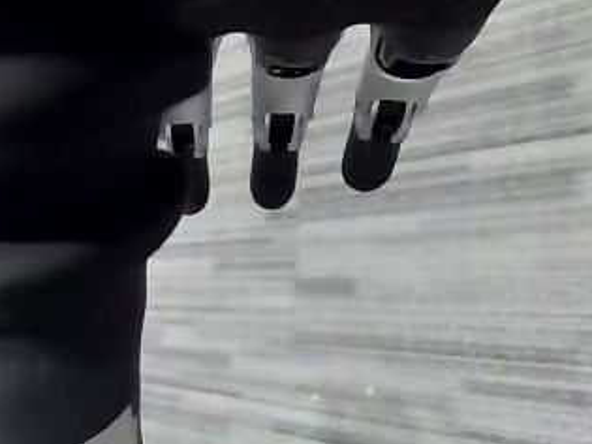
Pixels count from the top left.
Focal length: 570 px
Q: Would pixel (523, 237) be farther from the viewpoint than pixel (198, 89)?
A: Yep
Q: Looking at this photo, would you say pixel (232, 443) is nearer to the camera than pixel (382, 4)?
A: Nope
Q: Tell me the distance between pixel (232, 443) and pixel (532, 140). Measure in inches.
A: 22.8 in
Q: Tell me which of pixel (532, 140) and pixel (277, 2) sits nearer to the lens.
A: Pixel (277, 2)
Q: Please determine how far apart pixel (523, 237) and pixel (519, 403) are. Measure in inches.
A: 7.3 in
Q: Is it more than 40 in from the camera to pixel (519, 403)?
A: Nope
